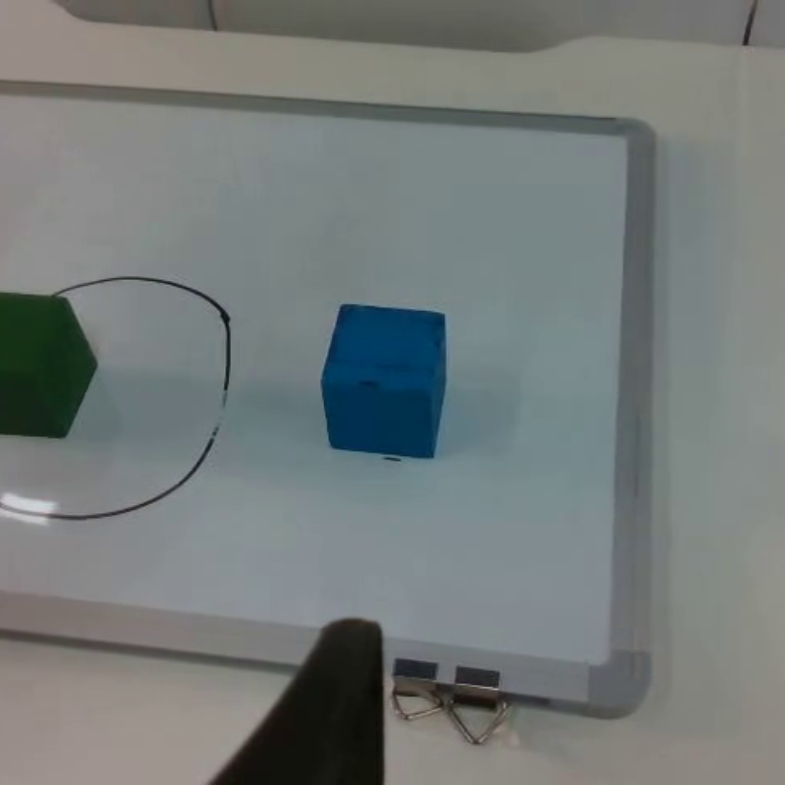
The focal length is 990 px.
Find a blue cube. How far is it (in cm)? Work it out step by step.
Pixel: (385, 363)
Endpoints: (377, 452), (391, 308)
Apparent size = sqrt((391 - 377)^2 + (452 - 308)^2) = 145 px
True size: about 6.7 cm
Distance = focal length * true size / apparent size = 990 * 6.7 / 145 = 45.7 cm
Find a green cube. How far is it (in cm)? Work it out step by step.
Pixel: (10, 363)
Endpoints: (6, 434), (16, 295)
Apparent size = sqrt((16 - 6)^2 + (434 - 295)^2) = 139 px
True size: about 6.5 cm
Distance = focal length * true size / apparent size = 990 * 6.5 / 139 = 46.3 cm
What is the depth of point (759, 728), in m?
0.384
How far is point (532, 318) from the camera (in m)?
0.521
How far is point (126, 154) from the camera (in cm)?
62.2
